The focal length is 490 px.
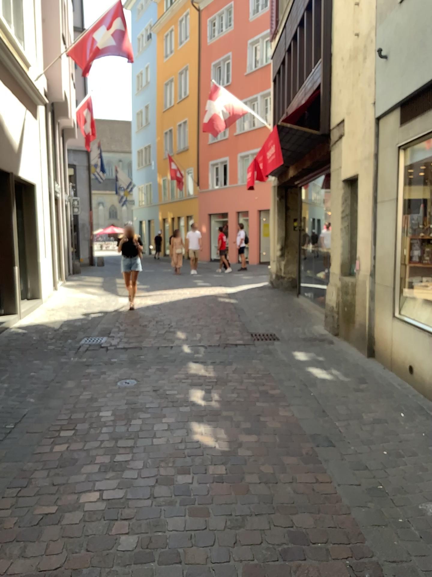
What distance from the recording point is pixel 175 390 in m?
4.35

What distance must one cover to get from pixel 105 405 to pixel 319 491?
1.98 m

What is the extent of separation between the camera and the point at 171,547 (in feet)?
7.04

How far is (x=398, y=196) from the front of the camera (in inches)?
181

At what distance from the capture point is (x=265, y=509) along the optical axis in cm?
245

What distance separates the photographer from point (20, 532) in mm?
2295

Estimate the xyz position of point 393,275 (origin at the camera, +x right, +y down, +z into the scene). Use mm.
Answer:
(1734, -116, 4758)

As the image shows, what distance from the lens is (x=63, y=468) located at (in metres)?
2.91

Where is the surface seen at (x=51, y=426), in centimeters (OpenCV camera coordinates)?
(-122, 102, 358)

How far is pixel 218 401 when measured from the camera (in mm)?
4059

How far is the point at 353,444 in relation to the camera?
129 inches

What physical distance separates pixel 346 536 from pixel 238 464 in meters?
0.83

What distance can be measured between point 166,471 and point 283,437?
911mm

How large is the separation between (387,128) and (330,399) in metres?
2.68

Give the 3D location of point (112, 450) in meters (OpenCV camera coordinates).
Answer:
(-0.67, 1.05, 3.12)

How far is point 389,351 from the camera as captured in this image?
4840 mm

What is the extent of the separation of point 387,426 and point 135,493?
6.28ft
